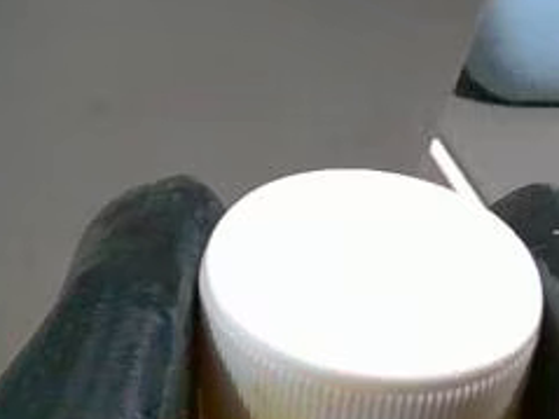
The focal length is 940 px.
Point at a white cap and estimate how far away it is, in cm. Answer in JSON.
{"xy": [370, 300], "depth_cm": 7.3}
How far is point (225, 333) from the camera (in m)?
0.072
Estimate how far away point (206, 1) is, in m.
0.418
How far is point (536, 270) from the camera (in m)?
0.078
